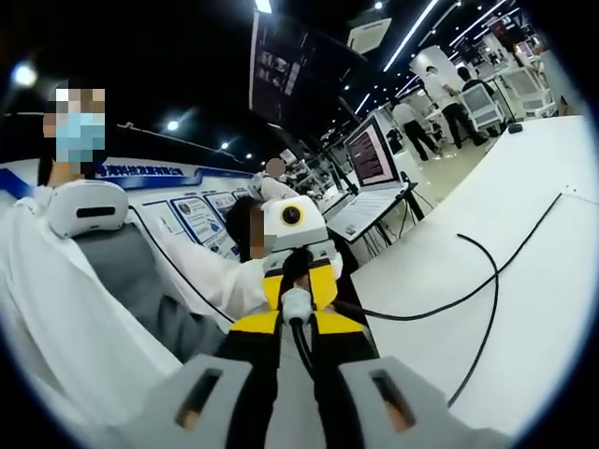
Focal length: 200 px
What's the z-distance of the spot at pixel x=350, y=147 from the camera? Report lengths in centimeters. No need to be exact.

79

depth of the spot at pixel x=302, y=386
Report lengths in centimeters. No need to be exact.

22

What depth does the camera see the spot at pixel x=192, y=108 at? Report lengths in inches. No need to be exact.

88

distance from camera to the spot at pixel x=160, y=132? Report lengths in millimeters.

2159

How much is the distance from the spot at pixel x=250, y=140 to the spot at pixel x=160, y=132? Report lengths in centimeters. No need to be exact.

231

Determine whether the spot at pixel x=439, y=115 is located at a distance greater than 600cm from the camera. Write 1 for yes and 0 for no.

0

